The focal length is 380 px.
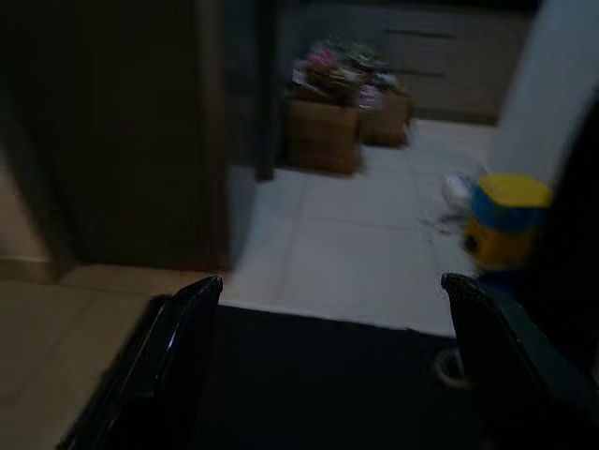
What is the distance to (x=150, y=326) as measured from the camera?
0.084 meters

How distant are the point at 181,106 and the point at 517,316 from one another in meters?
0.988

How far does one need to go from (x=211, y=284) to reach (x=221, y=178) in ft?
3.247

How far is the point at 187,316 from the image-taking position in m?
0.081

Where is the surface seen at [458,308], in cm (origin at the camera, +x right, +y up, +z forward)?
(4.3, -2.4, 10.3)

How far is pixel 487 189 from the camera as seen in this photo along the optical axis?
1324mm

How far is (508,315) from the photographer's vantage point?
79 mm

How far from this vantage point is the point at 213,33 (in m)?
0.876

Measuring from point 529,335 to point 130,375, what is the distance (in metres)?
0.076

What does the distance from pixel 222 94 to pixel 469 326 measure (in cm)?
94.8

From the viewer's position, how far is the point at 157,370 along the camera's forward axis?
0.070m

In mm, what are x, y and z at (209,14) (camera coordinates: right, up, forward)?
(-201, 459, 854)

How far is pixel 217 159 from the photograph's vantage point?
103.1cm

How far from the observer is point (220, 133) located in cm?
99.5

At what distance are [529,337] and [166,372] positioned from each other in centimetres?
6.9

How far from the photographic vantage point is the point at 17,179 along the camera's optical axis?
40.09 inches

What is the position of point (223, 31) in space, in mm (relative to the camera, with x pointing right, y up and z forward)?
(-182, 451, 914)
